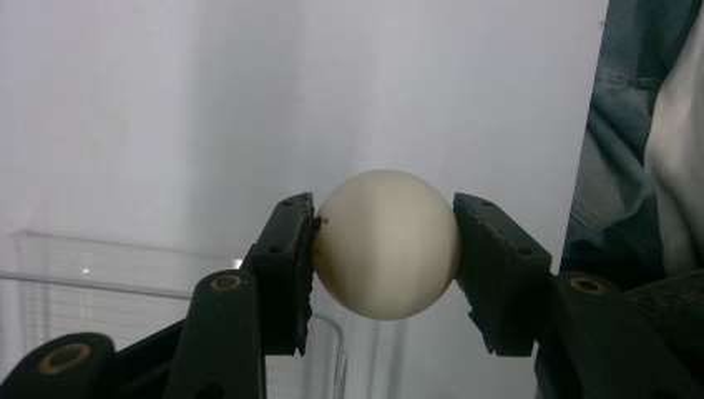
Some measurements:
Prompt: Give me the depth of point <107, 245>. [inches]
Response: Estimated at 10in.

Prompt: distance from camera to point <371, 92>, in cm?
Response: It's roughly 22cm from the lens.

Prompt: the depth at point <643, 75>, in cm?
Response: Its depth is about 28cm.

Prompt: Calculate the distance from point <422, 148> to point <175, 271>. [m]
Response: approx 0.19m

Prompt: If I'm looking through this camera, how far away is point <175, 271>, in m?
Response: It's roughly 0.26m from the lens.

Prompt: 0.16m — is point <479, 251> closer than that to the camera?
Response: Yes

